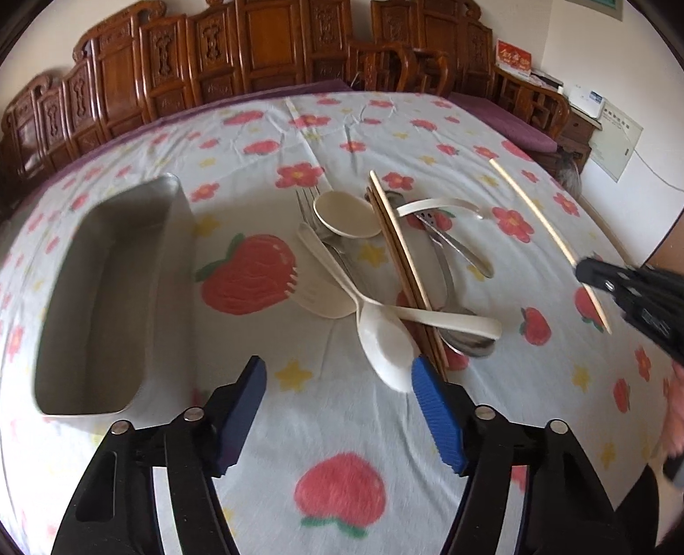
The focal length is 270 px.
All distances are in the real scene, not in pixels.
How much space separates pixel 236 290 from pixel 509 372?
0.207 meters

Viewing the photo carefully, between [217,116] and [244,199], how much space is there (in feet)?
1.103

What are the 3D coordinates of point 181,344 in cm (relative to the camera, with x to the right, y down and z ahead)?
(-9.9, 4.0, 14.4)

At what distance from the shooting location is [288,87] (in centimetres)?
91.7

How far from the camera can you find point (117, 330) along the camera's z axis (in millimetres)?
163

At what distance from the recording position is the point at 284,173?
0.289 metres

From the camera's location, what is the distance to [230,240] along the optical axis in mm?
224

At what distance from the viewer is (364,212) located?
0.741 feet

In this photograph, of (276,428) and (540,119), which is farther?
(540,119)

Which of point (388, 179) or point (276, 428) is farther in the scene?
point (388, 179)

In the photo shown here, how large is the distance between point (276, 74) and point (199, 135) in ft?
2.616

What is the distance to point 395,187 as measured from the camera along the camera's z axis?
276 mm

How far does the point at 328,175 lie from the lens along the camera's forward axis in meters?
0.286

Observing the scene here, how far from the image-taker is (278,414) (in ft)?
0.461

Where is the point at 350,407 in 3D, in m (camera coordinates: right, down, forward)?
(0.005, 0.075, 0.145)

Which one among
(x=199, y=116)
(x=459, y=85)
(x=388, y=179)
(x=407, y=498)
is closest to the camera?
(x=407, y=498)

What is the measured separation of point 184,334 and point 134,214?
15.9 centimetres

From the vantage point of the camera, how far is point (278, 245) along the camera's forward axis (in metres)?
0.221

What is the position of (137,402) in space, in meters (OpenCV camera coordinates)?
(-0.095, 0.056, 0.090)

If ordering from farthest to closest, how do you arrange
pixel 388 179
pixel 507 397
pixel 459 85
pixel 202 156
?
pixel 459 85 → pixel 202 156 → pixel 388 179 → pixel 507 397

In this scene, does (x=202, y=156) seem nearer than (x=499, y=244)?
No

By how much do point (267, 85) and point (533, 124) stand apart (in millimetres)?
1217

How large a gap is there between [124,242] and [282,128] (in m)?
0.283
